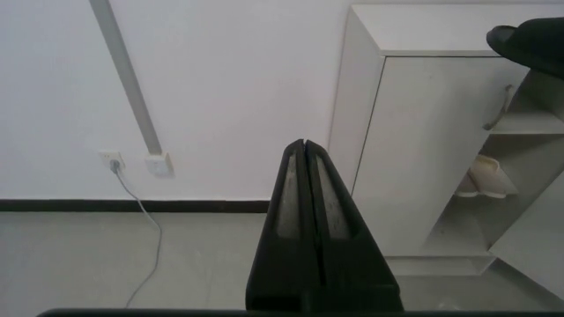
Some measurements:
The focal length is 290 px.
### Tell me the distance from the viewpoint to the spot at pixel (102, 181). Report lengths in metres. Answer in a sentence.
The depth of the spot at pixel (102, 181) is 0.95 metres.

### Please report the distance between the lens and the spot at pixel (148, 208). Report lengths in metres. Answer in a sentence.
From the viewpoint of this photo, the spot at pixel (148, 208) is 1.03 metres away.

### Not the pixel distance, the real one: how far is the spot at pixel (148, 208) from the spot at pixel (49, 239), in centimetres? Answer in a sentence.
The spot at pixel (49, 239) lies at a distance from the spot at pixel (148, 208) of about 33 centimetres.

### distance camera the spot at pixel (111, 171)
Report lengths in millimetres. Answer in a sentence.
The depth of the spot at pixel (111, 171) is 916 millimetres.

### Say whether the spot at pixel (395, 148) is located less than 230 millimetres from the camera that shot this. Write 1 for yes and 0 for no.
0

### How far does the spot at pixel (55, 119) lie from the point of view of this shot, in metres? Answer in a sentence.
The estimated depth of the spot at pixel (55, 119) from the camera is 0.79 metres.

